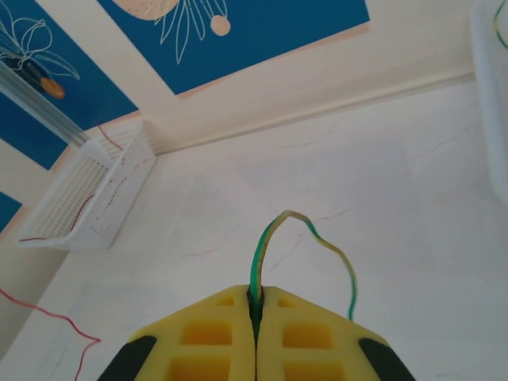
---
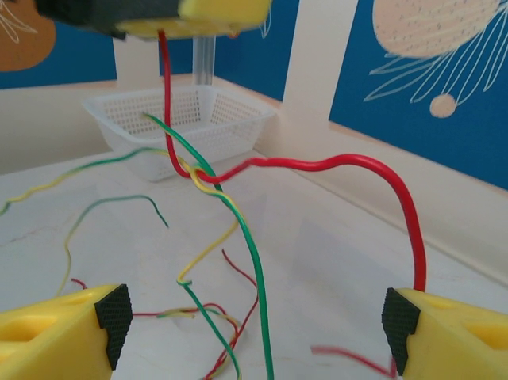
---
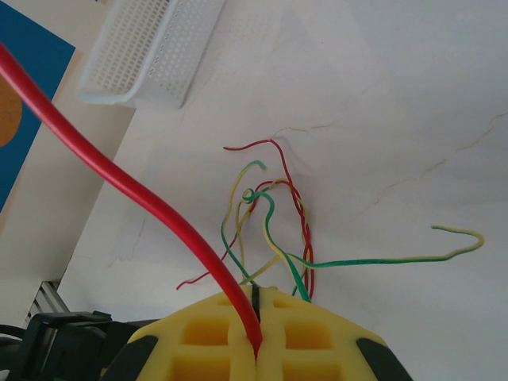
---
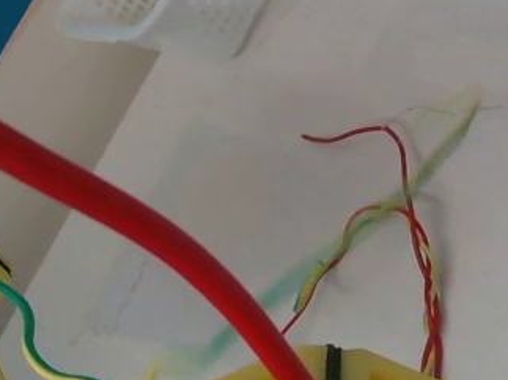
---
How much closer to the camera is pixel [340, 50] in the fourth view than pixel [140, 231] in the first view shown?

187 millimeters.

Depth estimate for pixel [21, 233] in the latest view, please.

779 millimeters.

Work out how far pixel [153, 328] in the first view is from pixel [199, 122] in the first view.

710 millimeters.

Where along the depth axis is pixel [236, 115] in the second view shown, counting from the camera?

787 millimeters.

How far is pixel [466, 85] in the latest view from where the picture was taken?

372 millimeters.

